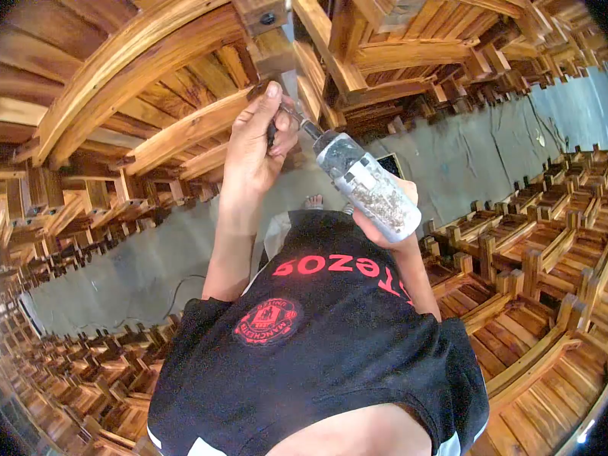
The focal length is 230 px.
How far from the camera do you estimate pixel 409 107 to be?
117.9cm

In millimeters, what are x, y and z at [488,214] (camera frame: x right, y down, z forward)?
(1204, -78, 1173)

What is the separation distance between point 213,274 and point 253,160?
0.180 metres

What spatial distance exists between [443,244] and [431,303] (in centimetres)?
93.9

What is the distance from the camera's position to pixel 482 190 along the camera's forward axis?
4.328ft

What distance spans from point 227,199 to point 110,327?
2212 mm

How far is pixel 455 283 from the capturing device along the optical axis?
0.818 meters

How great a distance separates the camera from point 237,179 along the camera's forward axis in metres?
0.249

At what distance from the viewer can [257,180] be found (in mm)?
255

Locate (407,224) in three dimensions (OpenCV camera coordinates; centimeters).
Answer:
(10.0, -0.2, 21.0)

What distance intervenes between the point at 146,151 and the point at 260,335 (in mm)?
529

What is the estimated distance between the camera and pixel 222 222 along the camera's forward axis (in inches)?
10.97

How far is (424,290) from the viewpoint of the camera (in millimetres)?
321

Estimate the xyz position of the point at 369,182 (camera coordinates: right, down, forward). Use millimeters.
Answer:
(59, -41, 204)

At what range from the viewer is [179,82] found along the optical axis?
0.315m

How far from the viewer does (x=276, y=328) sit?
7.31 inches
